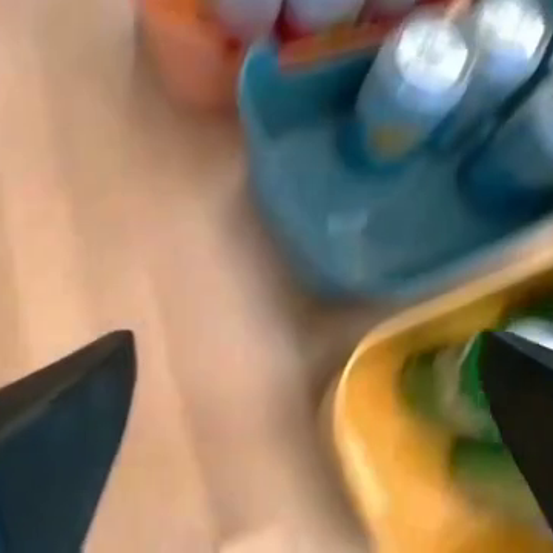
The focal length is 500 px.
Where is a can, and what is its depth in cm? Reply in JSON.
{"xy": [413, 86], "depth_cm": 32.5}
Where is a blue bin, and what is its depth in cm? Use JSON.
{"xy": [383, 237], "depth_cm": 42.5}
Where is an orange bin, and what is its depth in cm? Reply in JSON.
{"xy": [417, 515], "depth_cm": 35.9}
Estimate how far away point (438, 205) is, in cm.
44.0
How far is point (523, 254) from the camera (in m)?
0.427
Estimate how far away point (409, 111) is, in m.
0.338
